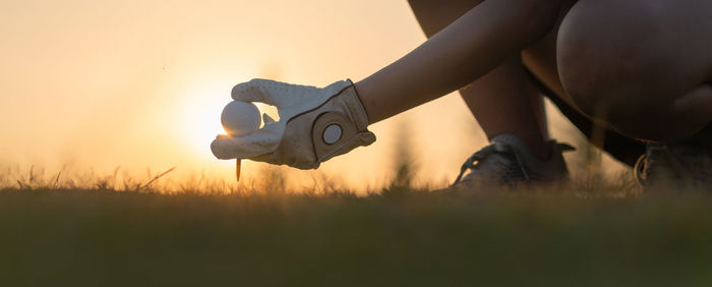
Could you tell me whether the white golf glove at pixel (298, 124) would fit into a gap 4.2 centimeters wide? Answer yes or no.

no

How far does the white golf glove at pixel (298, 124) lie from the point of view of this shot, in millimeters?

952 millimeters

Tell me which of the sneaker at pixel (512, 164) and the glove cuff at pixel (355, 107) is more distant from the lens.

the sneaker

